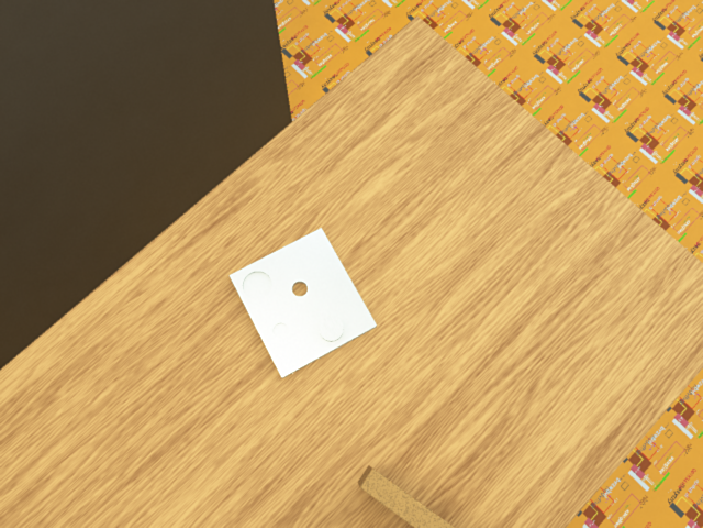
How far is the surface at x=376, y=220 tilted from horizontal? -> 0°
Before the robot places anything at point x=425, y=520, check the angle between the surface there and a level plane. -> 0°
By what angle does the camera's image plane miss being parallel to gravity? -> 74°
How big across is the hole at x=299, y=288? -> 1.8 cm
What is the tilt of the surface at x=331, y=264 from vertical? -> 90°
